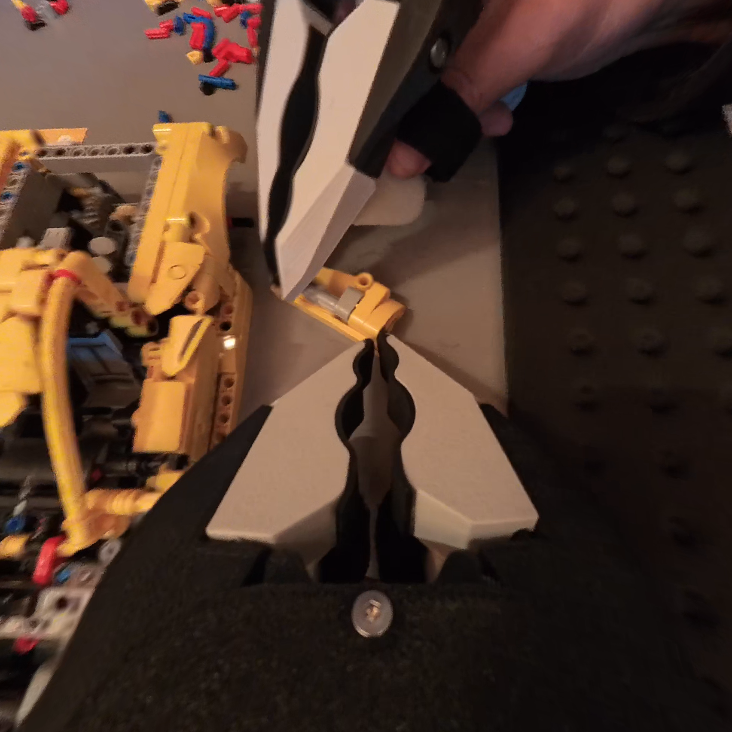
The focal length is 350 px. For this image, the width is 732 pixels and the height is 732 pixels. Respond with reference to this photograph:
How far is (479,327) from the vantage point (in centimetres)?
16.1

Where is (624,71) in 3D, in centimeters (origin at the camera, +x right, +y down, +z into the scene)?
(12.9, -14.6, 16.9)

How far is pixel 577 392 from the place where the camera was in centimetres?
12.7

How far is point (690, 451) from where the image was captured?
0.366 ft

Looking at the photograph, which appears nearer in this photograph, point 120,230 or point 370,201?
point 370,201

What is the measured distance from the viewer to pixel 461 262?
6.83 inches

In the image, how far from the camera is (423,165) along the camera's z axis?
0.131 meters

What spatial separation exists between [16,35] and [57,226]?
263mm

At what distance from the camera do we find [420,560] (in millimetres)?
131

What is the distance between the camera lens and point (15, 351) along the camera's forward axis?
101mm

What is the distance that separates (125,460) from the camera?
0.109 m

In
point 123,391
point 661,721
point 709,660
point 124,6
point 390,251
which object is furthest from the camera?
point 124,6

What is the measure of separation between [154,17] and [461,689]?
0.401 metres

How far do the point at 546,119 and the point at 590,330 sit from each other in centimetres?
11.8

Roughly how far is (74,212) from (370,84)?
164 mm

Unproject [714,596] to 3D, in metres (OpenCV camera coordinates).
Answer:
(0.105, 0.069, 0.098)

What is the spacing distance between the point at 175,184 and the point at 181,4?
236 millimetres

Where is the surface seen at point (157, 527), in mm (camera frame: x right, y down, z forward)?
(-39, 30, 66)

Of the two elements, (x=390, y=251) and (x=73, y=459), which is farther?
(x=390, y=251)

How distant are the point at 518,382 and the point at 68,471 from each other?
6.08 inches

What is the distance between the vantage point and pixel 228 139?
0.160 m

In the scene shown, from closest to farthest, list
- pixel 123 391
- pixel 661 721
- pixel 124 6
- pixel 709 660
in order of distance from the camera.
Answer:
1. pixel 661 721
2. pixel 709 660
3. pixel 123 391
4. pixel 124 6

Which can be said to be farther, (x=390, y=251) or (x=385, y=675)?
(x=390, y=251)
